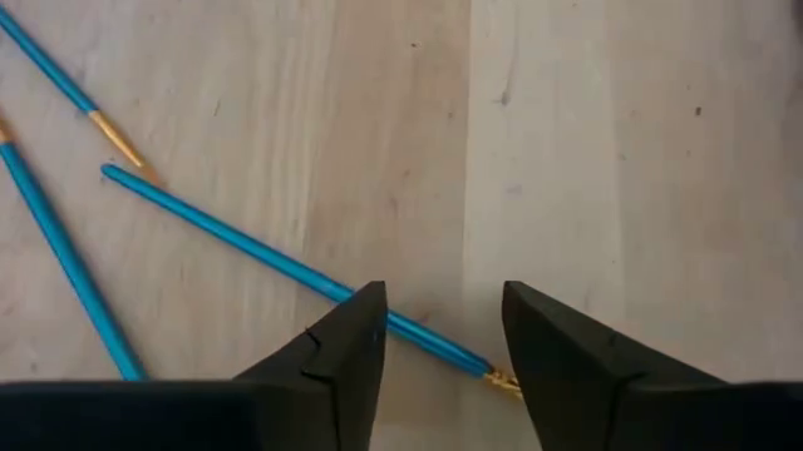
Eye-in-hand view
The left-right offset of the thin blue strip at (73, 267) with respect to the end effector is 10.8 cm to the left.
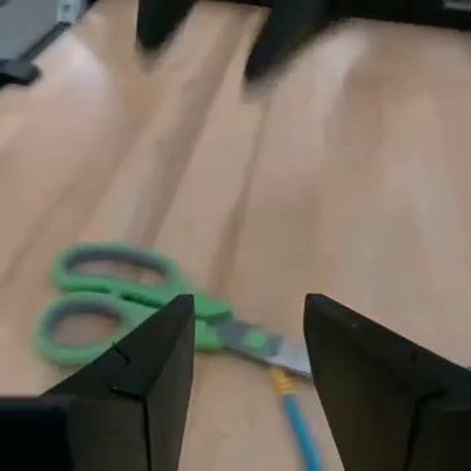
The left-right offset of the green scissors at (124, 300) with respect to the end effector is 5.4 cm to the left.
